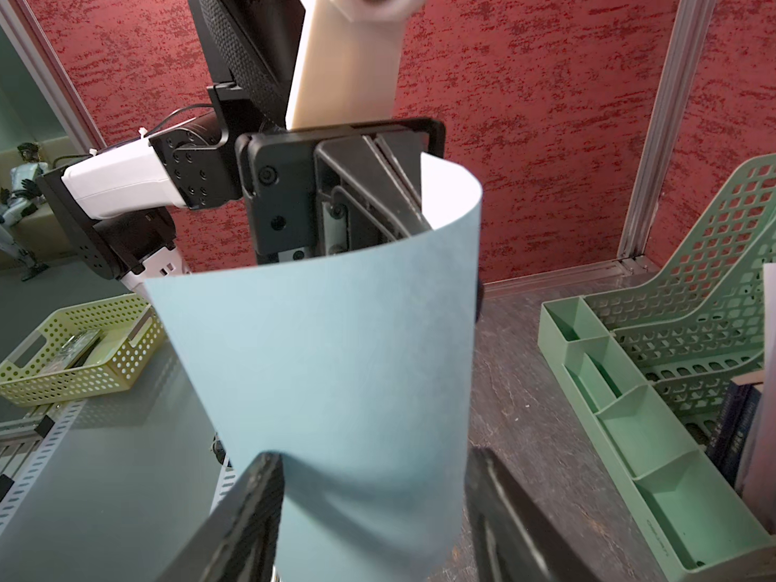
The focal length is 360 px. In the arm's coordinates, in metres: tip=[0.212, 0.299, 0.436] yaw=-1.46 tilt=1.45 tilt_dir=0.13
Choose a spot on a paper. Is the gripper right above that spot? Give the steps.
Paper: pixel (324, 350)
Going straight down, the gripper lands at: (372, 471)
Error right in the picture ≈ -0.006 m
Error up in the picture ≈ 0.005 m
Picture right, in the arm's axes = (cos(yaw), sin(yaw)) = (cos(-1.46), sin(-1.46)) = (0.111, -0.994)
Picture up, in the arm's axes = (-sin(yaw), cos(yaw)) = (0.994, 0.111)
Move = error right × picture right + error up × picture up = -0.006 × (0.111, -0.994) + 0.005 × (0.994, 0.111) = (0.004, 0.007) m
Goal = tip + move = (0.212, 0.299) + (0.004, 0.007) = (0.216, 0.306) m
Distance to move = √(0.004² + 0.007²) = 0.008 m
Lined up (within 0.02 m)? 0.008 < 0.02, so yes
